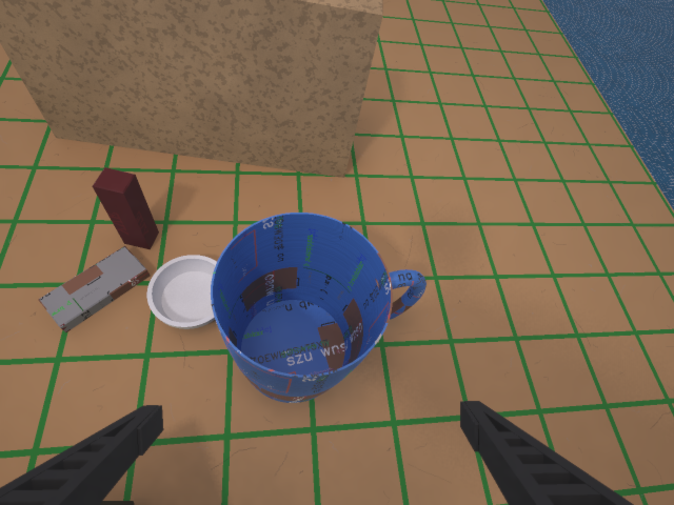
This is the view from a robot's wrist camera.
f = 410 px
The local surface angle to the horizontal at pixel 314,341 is 0°.
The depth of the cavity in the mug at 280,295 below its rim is 10.0 centimetres.
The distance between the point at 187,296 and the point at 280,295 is 6.8 centimetres.
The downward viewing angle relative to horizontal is 58°.
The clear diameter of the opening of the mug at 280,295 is 9.0 centimetres.
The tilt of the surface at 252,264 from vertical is 4°.
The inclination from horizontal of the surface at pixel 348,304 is 84°.
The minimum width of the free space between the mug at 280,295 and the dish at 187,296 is 1.6 centimetres.
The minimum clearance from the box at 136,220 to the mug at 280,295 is 9.3 centimetres.
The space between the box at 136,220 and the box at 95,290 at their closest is 0.6 centimetres.
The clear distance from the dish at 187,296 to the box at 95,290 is 1.1 centimetres.
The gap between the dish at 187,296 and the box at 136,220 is 2.8 centimetres.
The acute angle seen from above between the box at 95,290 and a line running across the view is 47°.
